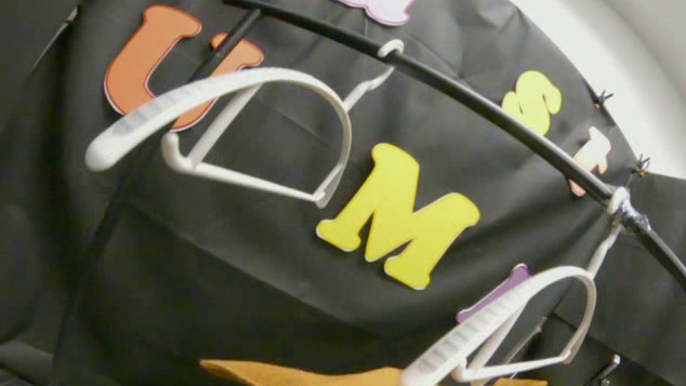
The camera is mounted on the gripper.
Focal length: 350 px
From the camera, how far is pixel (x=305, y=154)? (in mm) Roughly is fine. 660
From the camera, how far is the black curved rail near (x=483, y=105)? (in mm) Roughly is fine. 239
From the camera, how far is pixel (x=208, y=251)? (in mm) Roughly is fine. 639
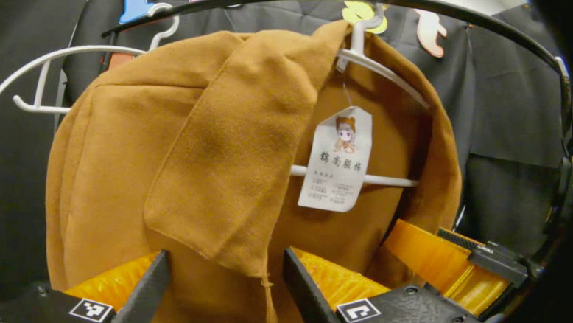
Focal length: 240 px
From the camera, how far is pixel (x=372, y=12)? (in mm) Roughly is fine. 638
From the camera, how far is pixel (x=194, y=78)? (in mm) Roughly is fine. 99
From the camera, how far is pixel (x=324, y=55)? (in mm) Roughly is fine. 106
